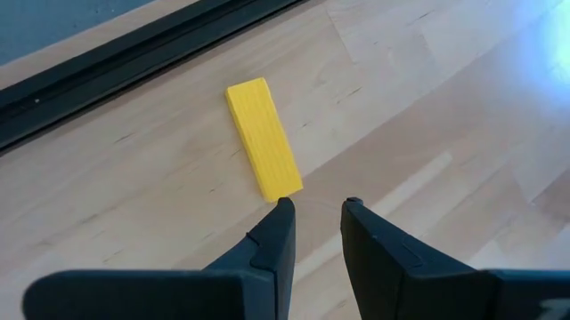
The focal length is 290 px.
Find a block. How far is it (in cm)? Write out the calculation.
Pixel: (263, 137)
Opposite edges: (244, 147), (284, 132)
Size in the image = sqrt((284 - 244)**2 + (147 - 132)**2) = 43 px
Physical size ~ 2.6 cm
Distance from the camera = focal length * physical size / size in the image = 290 * 2.6 / 43 = 17.5 cm
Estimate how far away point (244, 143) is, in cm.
17.4
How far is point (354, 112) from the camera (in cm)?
20.6
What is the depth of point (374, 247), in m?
0.068
